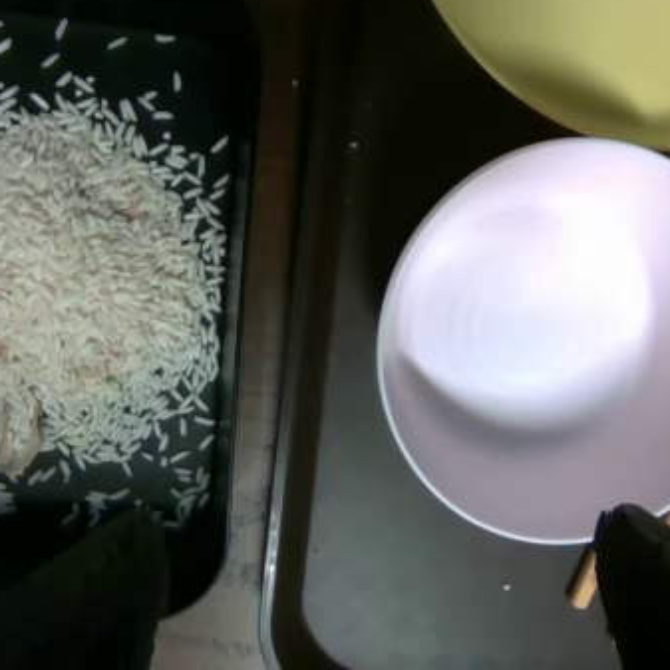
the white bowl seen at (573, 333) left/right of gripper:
Right.
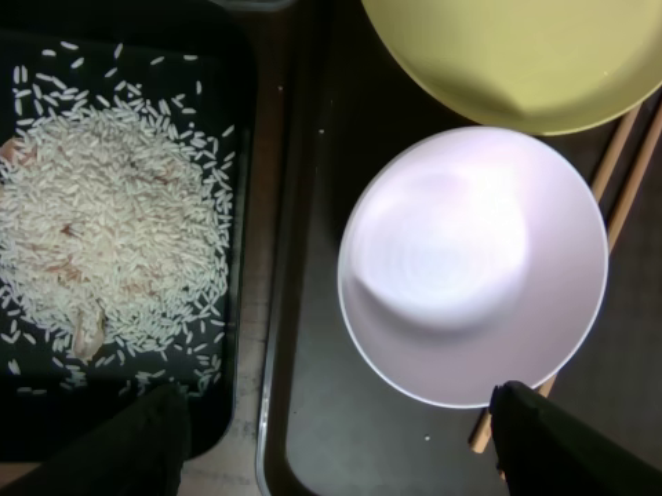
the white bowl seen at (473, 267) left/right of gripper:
Right.
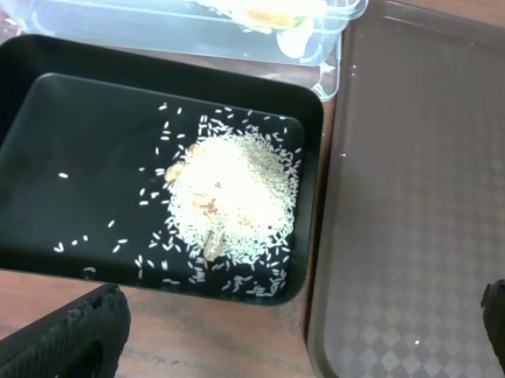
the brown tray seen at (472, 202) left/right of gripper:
Right.
